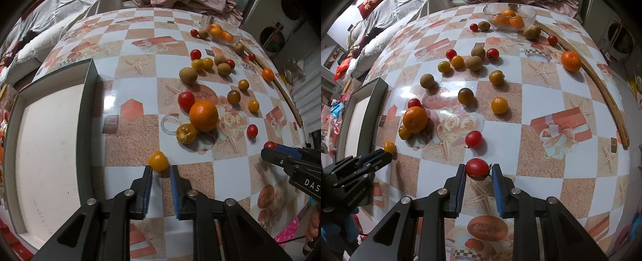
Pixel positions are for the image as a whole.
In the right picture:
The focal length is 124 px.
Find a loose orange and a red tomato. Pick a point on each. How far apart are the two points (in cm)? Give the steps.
Loose orange: at (571, 61), depth ≈ 13.0 cm
Red tomato: at (477, 168), depth ≈ 11.0 cm
Gap across the image ≈ 21.6 cm
Depth gap = 13.0 − 11.0 = 2.0 cm
Total distance = √(gap across the image² + depth gap²) = √(21.6² + 2.0²) = 21.7 cm
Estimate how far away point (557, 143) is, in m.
0.136
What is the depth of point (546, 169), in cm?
13.2
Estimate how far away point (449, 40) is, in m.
0.217
